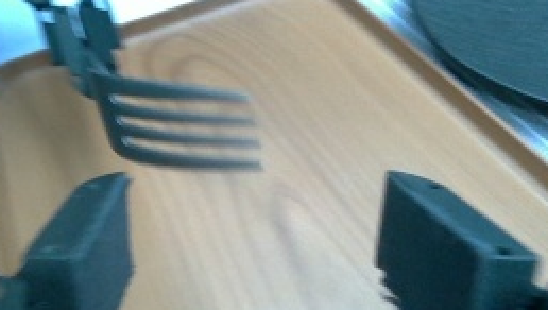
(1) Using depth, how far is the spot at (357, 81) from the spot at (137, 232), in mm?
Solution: 163 mm
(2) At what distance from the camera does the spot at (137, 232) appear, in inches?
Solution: 8.8 in
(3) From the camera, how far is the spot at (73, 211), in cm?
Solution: 8.3 cm
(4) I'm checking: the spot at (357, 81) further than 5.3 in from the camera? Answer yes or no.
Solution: Yes
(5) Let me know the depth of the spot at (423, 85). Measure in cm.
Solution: 29.4 cm
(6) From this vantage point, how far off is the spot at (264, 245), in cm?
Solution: 22.2 cm
